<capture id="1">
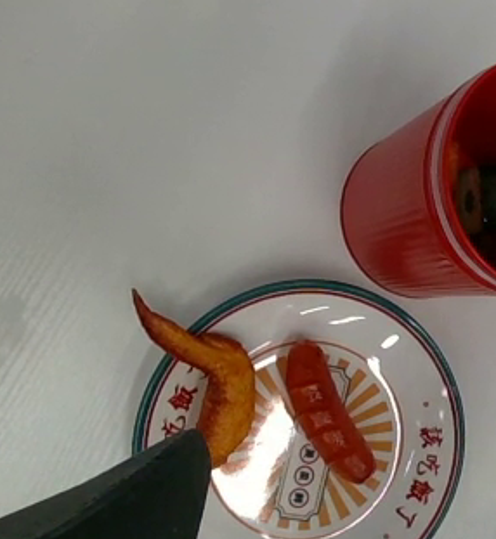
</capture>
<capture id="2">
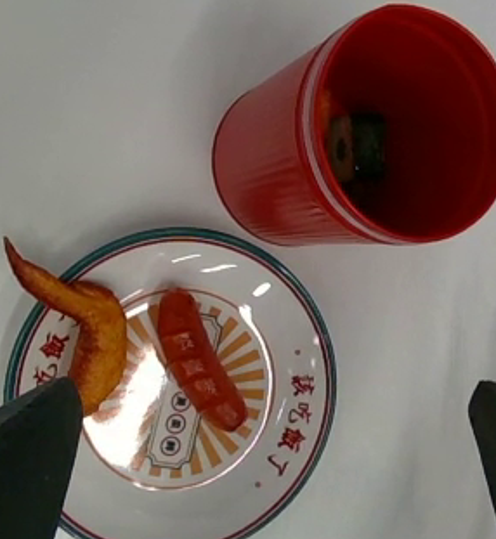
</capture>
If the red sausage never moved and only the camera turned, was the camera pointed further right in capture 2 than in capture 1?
yes
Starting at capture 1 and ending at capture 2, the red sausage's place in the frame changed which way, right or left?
left
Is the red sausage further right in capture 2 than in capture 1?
no
